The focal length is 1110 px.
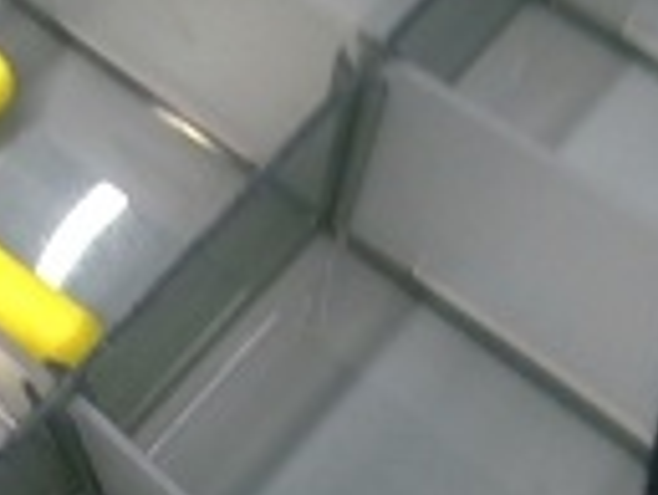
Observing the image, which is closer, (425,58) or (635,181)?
(425,58)

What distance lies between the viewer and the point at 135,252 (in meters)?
0.15

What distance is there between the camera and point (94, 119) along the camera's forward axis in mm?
161

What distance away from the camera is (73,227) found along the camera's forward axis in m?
0.15

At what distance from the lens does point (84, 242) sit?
153mm

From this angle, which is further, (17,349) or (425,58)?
(425,58)

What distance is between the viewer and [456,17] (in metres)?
0.14

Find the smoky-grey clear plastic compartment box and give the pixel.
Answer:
[497,201]

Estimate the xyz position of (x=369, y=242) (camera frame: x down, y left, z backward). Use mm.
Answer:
(-1, -5, -154)

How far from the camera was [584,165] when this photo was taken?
165 mm

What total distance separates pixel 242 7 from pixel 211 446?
55mm

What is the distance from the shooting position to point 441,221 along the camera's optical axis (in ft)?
0.46

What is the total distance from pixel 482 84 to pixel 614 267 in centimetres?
5.3

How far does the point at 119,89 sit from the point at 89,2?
0.01 metres

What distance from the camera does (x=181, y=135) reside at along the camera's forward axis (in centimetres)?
16.2

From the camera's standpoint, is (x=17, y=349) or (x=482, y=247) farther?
(x=482, y=247)

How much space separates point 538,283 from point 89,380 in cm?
5.5

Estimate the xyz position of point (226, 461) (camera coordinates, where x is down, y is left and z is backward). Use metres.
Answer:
(0.027, 0.013, -0.143)
